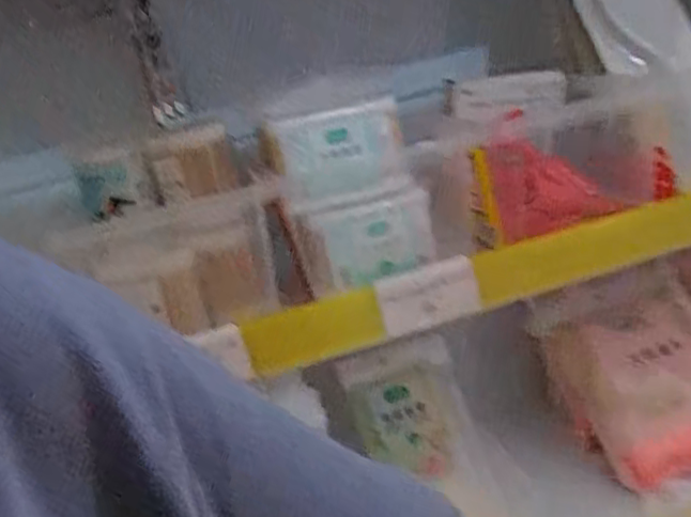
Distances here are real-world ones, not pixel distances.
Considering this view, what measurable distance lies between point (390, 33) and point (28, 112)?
0.32m

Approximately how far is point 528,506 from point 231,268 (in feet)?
1.35

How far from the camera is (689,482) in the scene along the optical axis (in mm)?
740

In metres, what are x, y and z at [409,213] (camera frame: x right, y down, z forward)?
(0.049, -0.035, 0.547)

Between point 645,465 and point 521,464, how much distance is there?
14.3 centimetres

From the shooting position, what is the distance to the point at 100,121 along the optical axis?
58.2 cm

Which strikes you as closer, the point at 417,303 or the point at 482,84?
the point at 417,303

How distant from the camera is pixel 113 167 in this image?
577 mm

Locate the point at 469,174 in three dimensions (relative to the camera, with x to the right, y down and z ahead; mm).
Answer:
(96, -65, 546)

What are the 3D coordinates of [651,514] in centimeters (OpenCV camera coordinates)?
(29.4, 24.6, 67.6)

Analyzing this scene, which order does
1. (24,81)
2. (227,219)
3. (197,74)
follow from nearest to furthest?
(227,219) → (24,81) → (197,74)

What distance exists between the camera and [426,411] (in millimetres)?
761

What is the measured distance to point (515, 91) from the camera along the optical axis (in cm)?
63.0

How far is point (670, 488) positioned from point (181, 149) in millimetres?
604

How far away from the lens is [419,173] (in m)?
0.55

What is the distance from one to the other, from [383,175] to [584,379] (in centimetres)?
42.0

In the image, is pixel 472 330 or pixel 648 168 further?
pixel 472 330

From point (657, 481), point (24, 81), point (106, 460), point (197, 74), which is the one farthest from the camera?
point (657, 481)

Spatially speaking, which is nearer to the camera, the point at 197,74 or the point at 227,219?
the point at 227,219

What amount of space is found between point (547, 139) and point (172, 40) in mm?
363

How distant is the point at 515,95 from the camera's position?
63.4 cm

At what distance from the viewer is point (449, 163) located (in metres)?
0.53

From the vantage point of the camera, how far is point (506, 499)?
2.382 feet
